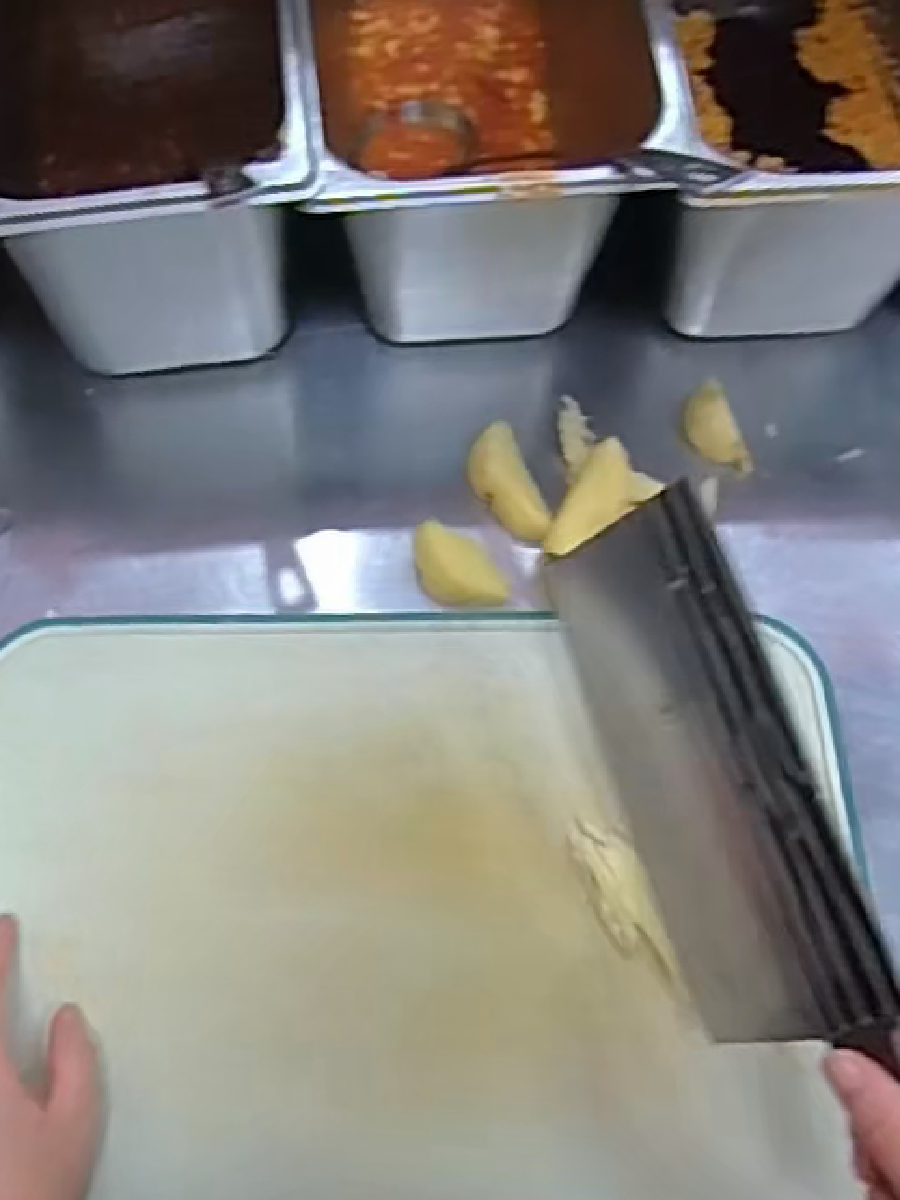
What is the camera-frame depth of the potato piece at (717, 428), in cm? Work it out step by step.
Edges: (703, 384), (744, 474)
Real size across the line of sight ~ 5.2 cm
Size in the image = sqrt((744 - 703)**2 + (474 - 384)**2) = 99 px
Focal length ~ 1050 px
Distance = focal length * real size / size in the image = 1050 * 5.2 / 99 = 55.2 cm
